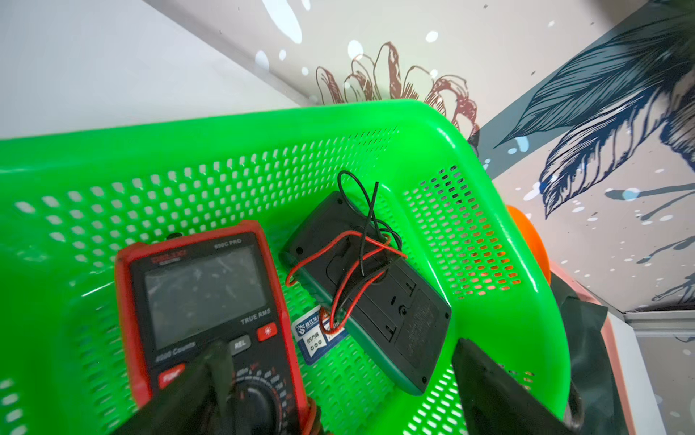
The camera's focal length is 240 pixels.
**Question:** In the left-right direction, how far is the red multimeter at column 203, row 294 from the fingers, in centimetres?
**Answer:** Looks like 7.8 cm to the left.

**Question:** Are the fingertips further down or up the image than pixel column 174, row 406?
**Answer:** The fingertips are further up in the image.

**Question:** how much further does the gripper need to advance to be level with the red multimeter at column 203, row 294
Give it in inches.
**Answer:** Roughly 1.6 in.

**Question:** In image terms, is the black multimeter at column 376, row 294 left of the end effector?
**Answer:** no

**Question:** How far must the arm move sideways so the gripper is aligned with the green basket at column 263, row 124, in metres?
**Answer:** Best guess: 0.047 m to the left.

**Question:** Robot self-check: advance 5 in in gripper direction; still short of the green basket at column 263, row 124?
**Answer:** no

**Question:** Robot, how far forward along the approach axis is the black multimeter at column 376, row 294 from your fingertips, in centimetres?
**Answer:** Approx. 9.5 cm.

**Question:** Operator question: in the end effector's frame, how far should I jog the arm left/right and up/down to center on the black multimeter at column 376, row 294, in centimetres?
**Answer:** Go 2.9 cm to the right and 6.5 cm down.

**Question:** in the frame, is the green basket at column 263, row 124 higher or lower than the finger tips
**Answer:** The green basket at column 263, row 124 is higher in the frame.

